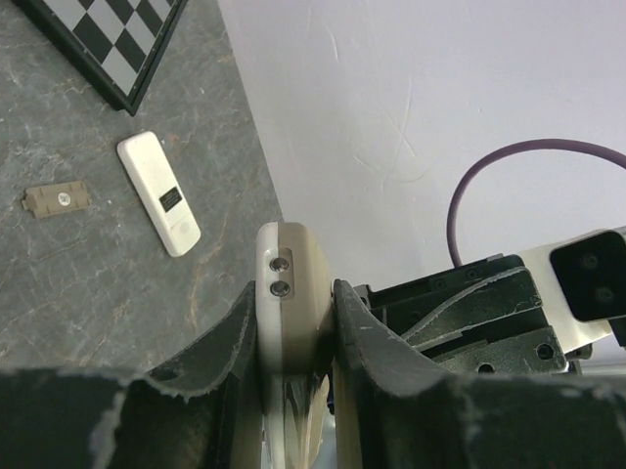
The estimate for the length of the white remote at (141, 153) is 13.2 centimetres.
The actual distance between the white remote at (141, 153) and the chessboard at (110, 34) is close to 11.9 centimetres.
